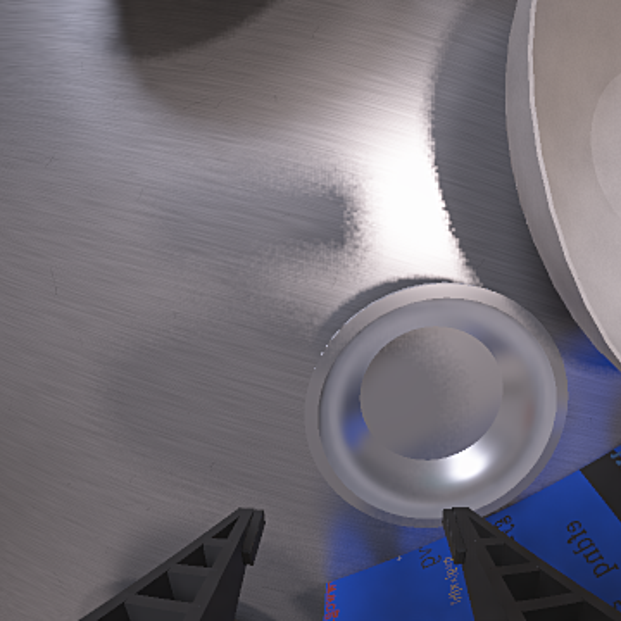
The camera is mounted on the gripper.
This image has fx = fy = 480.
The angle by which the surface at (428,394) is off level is 0 degrees.
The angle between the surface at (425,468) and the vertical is 58 degrees.
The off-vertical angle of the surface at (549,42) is 48 degrees.
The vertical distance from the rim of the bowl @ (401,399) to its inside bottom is 2 centimeters.
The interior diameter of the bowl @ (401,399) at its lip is 8 centimeters.
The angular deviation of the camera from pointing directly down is 13 degrees.
